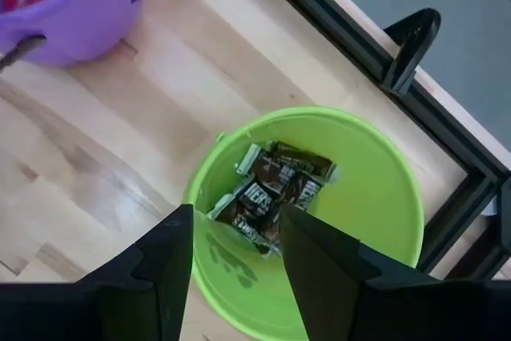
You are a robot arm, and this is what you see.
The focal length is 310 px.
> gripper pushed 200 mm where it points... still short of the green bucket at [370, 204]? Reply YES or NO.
NO
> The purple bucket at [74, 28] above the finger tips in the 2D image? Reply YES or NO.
YES
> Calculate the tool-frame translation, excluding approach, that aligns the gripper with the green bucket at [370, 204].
103 mm right / 47 mm down
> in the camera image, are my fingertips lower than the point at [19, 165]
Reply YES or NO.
YES
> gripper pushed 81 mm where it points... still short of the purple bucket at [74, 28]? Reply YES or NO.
YES
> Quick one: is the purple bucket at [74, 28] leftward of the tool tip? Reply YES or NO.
YES
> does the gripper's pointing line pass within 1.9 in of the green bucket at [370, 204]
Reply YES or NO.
NO
